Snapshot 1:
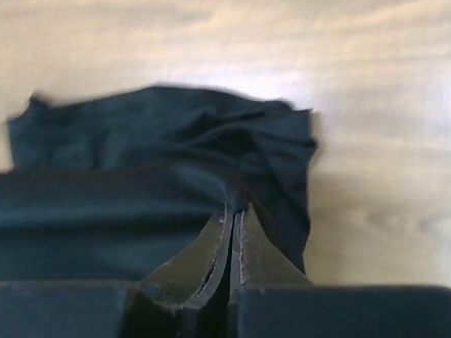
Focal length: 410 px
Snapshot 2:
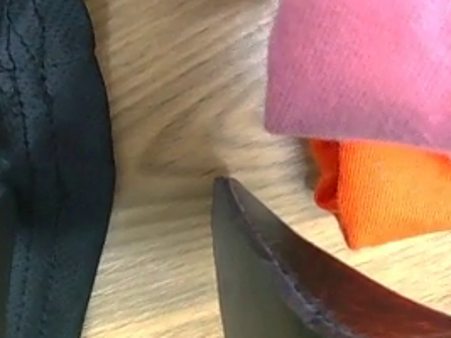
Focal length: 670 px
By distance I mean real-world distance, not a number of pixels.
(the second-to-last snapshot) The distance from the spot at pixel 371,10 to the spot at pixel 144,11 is 158 mm.
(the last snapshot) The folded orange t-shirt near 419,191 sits 125 mm from the camera.
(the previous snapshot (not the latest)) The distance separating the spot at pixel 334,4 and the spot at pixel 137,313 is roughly 248 mm.
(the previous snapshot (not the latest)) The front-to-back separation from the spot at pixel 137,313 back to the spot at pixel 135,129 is 258 mm.
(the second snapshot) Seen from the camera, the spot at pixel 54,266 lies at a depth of 157 mm.
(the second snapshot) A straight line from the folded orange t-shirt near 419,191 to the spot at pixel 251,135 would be 39 mm long.
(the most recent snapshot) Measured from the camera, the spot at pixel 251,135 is 149 mm away.
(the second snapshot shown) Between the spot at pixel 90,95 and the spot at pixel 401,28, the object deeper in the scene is the spot at pixel 90,95.
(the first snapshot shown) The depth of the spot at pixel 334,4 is 243 mm.
